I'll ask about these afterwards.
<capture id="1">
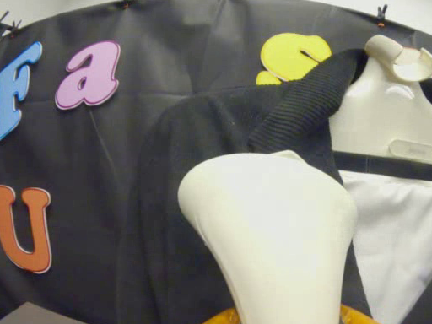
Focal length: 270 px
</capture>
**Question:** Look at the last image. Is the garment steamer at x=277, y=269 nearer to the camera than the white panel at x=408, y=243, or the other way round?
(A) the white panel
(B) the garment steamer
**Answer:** B

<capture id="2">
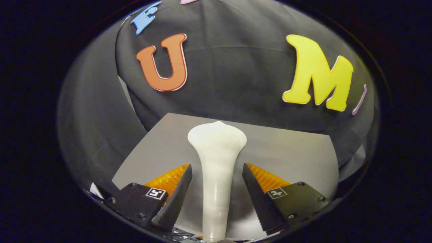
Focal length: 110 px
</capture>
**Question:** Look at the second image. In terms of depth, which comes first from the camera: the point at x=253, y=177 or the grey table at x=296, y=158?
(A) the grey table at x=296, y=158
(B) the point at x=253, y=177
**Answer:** B

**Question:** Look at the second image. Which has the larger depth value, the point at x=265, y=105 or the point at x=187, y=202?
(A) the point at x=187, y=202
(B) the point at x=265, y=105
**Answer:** B

